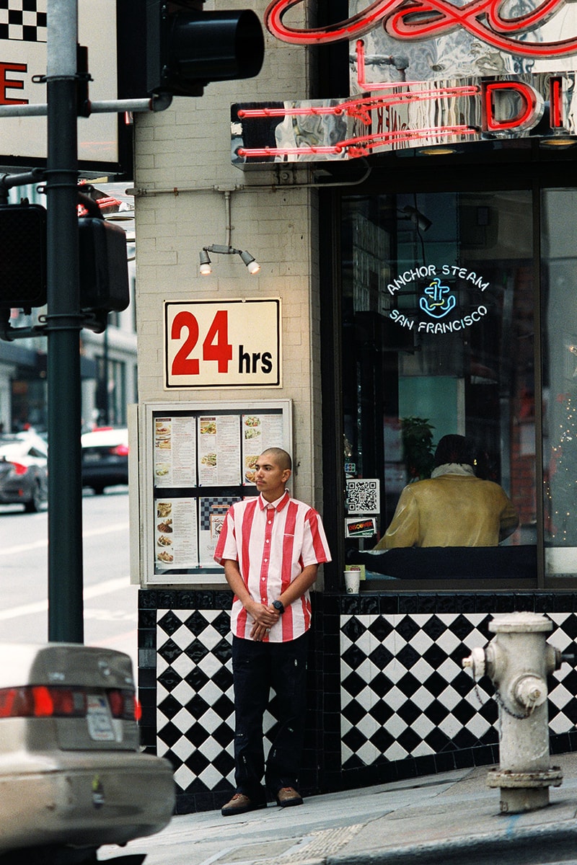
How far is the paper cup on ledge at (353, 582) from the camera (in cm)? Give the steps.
Edges: (352, 567), (352, 594)
Real span: about 18.0 cm
Span in pixels = 594 - 567 = 27 px
Focal length: about 2740 px
Distance = focal length * real span / span in pixels = 2740 * 18.0 / 27 = 1826.7 cm
